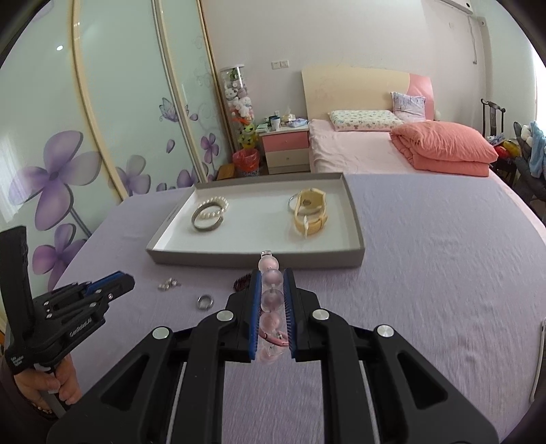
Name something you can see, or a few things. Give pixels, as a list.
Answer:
- bracelet [271,301]

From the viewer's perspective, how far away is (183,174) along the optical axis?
141.6 centimetres

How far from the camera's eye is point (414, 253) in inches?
9.78

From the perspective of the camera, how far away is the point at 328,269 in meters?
0.261

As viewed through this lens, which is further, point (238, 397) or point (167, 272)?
point (167, 272)

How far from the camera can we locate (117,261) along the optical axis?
1.109 feet

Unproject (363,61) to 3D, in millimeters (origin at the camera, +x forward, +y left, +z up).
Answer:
(1549, -940, 1647)

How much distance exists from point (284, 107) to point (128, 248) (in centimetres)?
211.1

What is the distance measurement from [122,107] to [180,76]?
0.697 m

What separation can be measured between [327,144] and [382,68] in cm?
129.0

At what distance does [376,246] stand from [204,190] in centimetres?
36.9

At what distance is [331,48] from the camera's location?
1.526 metres

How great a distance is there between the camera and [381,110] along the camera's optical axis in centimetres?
172.6

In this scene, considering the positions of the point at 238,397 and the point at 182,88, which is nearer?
the point at 238,397

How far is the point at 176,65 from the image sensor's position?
1.151 meters

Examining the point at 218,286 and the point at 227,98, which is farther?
the point at 227,98

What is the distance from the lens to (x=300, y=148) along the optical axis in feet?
6.305

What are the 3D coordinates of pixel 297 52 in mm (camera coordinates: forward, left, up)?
(1604, -255, 1708)
